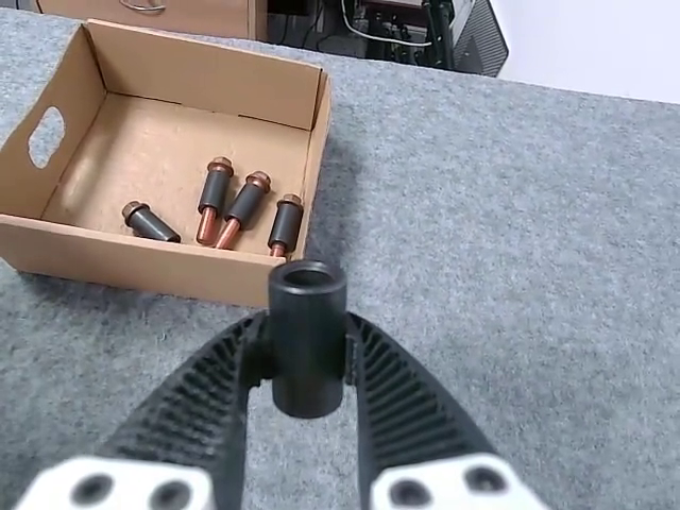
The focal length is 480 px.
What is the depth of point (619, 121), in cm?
45.6
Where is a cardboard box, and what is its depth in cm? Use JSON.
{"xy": [152, 105], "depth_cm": 41.5}
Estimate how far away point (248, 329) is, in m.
0.125
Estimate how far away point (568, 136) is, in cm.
44.1
